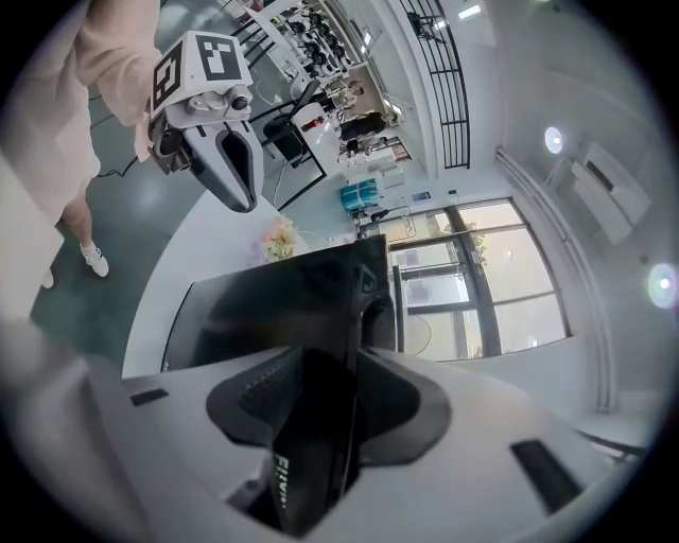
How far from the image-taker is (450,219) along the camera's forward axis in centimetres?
338.4

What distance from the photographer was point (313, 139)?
1.223m

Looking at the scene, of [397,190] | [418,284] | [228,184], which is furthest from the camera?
[397,190]

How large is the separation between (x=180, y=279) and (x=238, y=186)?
39.2cm

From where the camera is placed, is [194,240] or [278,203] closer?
[194,240]

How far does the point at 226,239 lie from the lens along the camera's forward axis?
0.485 metres

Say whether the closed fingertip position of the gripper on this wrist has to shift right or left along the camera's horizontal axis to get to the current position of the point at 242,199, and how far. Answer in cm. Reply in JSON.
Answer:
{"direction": "left", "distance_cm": 8.4}

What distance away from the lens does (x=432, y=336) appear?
2.567 metres

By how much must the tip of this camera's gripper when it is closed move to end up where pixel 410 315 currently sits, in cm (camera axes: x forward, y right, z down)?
(285.5, 163.1, 90.6)

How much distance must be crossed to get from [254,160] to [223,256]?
419mm

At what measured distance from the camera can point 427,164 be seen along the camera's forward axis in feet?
11.838

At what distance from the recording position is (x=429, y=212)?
12.448 feet

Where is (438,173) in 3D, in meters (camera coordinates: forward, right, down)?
(3.663, 3.119, -2.708)

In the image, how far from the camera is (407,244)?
372.5 cm

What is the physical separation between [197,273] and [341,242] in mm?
3254

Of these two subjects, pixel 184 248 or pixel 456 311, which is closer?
pixel 184 248

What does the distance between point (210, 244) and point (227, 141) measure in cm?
40.2

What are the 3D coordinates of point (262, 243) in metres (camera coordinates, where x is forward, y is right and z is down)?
(0.577, -0.253, -0.093)

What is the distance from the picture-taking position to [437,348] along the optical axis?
2.418 metres

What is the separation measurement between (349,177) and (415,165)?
2282 mm

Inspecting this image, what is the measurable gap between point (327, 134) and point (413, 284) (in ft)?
10.324

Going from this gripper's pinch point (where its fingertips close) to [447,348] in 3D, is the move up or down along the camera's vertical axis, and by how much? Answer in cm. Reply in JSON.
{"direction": "down", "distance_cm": 140.1}

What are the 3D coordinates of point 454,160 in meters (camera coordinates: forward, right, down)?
(3.389, 3.592, -3.088)

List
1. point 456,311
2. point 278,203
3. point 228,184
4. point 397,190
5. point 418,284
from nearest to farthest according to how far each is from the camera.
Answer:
point 228,184 → point 278,203 → point 456,311 → point 418,284 → point 397,190

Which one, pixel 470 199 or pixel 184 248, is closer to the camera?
pixel 184 248

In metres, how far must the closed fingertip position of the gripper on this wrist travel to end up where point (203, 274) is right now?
0.477

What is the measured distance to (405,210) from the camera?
3.943 m
